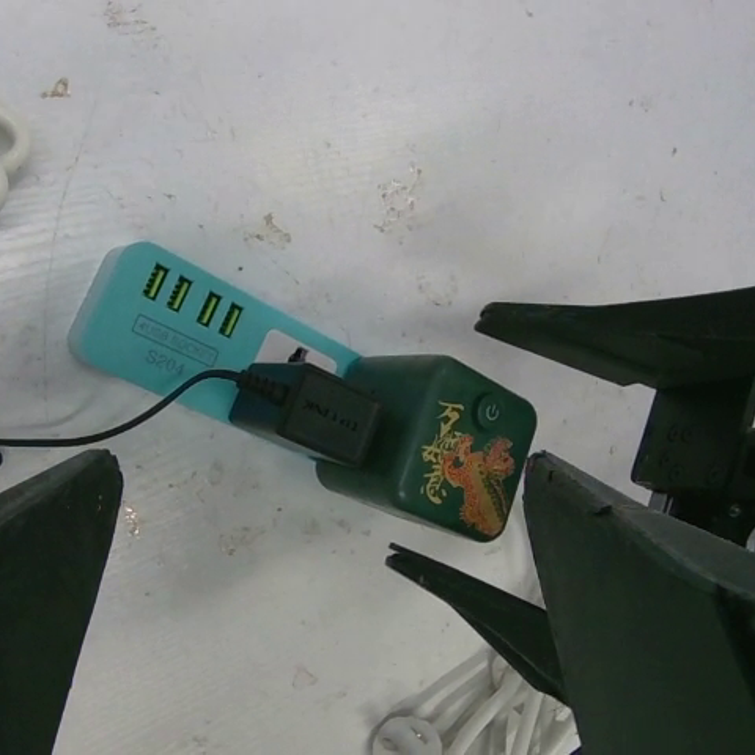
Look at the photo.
**After a left-right flip of the image, is the teal power strip located at (167, 323) to the left or right of the black adapter located at (298, 408)?**
right

**Rejecting the object shown lower in the frame, which of the teal power strip located at (167, 323) or the dark green block located at (441, 472) would be chosen?**
the teal power strip

**To avoid crossing, the arm entering from the image's left edge should take which object, the dark green block located at (441, 472) or the black adapter located at (298, 408)?**
the black adapter

**If a level laser beam moves upward across the image from its bottom, which of the dark green block located at (441, 472) or the teal power strip located at (167, 323) does it cross first?**
the dark green block

**After turning the image a quarter turn clockwise, would the teal power strip located at (167, 323) sit below or above the dark green block located at (441, 472)?**
above

